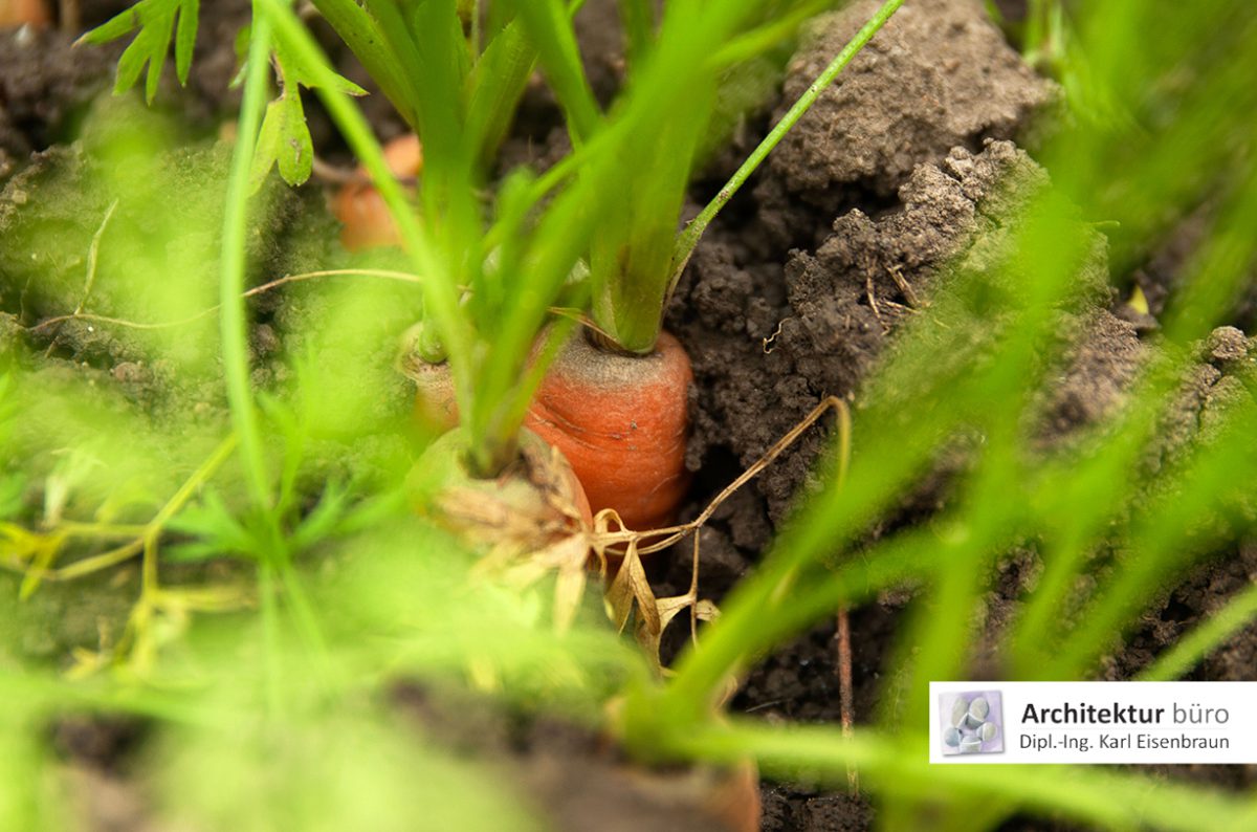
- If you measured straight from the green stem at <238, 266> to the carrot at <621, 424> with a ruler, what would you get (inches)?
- 3.6 inches
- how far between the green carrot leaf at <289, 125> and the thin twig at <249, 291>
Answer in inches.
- 1.4 inches
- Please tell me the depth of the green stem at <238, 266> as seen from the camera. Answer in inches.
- 9.9 inches
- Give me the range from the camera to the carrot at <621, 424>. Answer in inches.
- 12.2 inches
